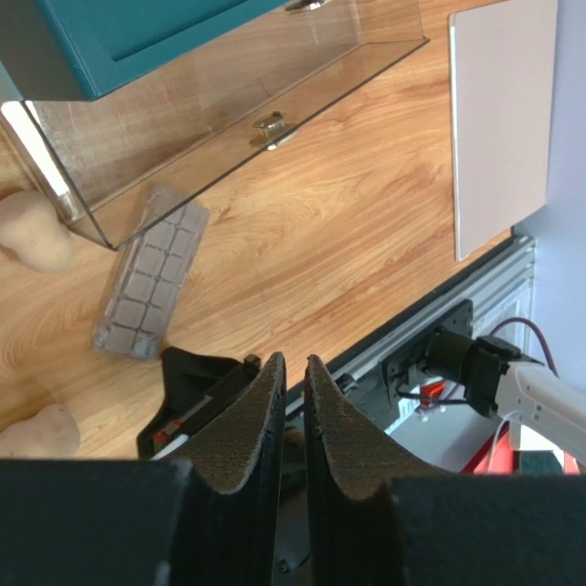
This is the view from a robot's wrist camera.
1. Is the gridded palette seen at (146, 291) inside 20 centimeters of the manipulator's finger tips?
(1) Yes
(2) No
2
